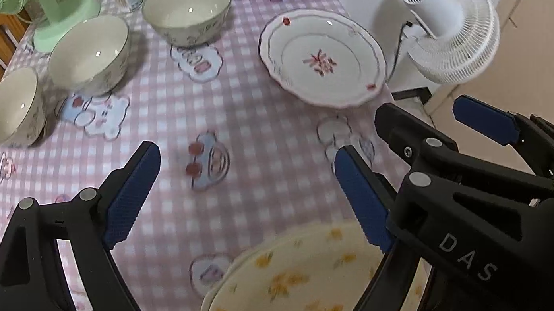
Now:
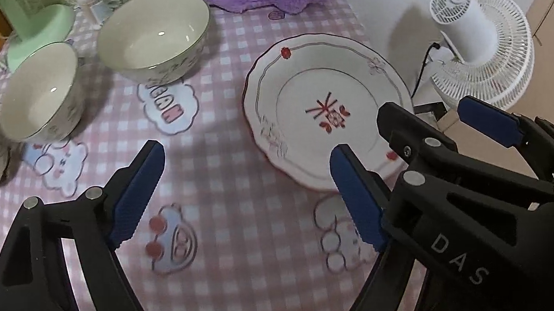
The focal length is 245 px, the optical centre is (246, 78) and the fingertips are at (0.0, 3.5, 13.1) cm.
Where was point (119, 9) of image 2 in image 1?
out of view
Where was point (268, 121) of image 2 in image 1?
[277, 65]
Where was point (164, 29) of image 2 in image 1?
[193, 6]
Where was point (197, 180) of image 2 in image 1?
[226, 112]
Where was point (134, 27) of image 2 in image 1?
[169, 4]
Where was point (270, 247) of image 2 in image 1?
[287, 158]
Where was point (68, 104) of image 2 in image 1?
[122, 56]
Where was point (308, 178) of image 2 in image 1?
[310, 99]
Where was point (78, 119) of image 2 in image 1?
[123, 74]
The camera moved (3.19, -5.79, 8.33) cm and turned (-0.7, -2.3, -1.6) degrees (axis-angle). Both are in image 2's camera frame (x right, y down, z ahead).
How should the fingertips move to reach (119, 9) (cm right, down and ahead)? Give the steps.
Same point in image 1: out of view, so can't triangulate
Estimated depth ≈ 25.3 cm
Right of the camera ≈ -14.9 cm
Down from the camera ≈ -8.1 cm
Offset = (right, down, depth) - fingertips = (-14.9, -8.1, 25.3) - (0.0, 3.5, 13.1) = (-14.9, -11.6, 12.2) cm
Is that point where the fingertips would close? no
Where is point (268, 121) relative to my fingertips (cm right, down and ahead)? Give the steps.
Same point in image 1: (277, 65)
Lens distortion: small
Corrected for the turn = (277, 65) rotated by (0.7, 2.3, 1.6) degrees = (287, 63)
Disparity in y = 63 - 121 = -58 px
Pixels from centre = 63 - 78 = -15 px
Depth = (focal length · move down - pixels from centre · move ahead) / disparity = (245 · (-5.79) - (-15) · 8.33) / (-58) = (-1418.55 - (-124.95)) / (-58) = -1293.6 / (-58) = 22.3 cm
Right of the camera ≈ 2.1 cm
Down from the camera ≈ 4.1 cm
Offset = (right, down, depth) - fingertips = (2.1, 4.1, 22.3) - (0.0, 3.5, 13.1) = (2.1, 0.6, 9.2) cm
Is that point where the fingertips would close? no
